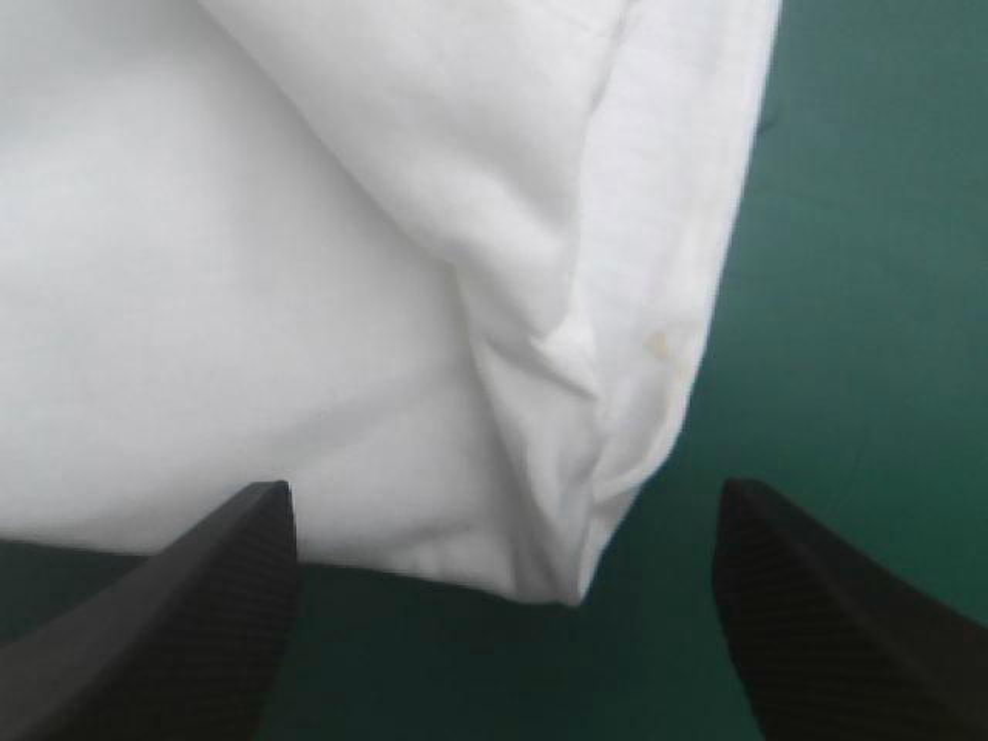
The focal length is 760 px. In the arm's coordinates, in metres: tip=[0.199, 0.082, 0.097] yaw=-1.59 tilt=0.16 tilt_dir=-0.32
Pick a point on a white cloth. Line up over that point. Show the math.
White cloth: at (382, 255)
Spot straight below the gripper: (495, 491)
Offset right in the picture ≈ -0.020 m
Offset up in the picture ≈ 0.043 m
Picture right, in the arm's axes = (cos(yaw), sin(yaw)) = (cos(-1.59), sin(-1.59)) = (-0.019, -1.000)
Picture up, in the arm's axes = (-sin(yaw), cos(yaw)) = (1.000, -0.019)
Move = offset right · picture right + offset up · picture up = -0.020 · (-0.019, -1.000) + 0.043 · (1.000, -0.019) = (0.043, 0.019) m
New position = tip + move = (0.199, 0.082) + (0.043, 0.019) = (0.242, 0.101) m
Length of the move = √(0.043² + 0.019²) = 0.047 m
Lined up before moving (within 0.02 m)? 0.047 ≥ 0.02, so no
